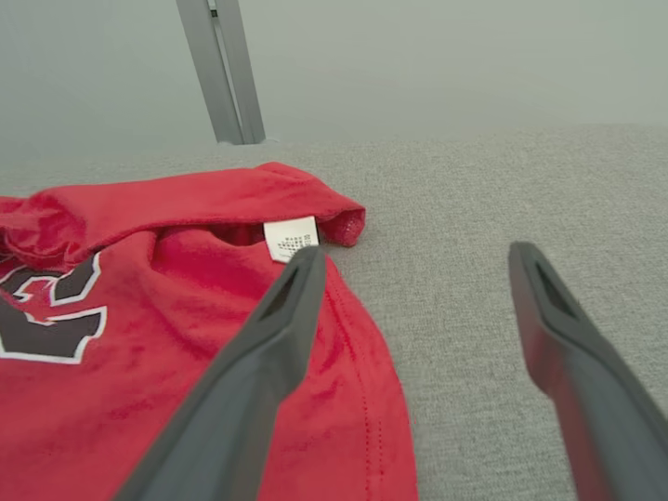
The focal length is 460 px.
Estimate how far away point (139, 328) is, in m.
0.21
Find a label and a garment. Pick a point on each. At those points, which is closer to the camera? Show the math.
Label: at (290, 235), depth ≈ 23.5 cm
Garment: at (5, 361), depth ≈ 18.4 cm
Comparison: 18.4 < 23.5
Closer to the camera: garment
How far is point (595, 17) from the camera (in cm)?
64.1
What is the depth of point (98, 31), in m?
0.60
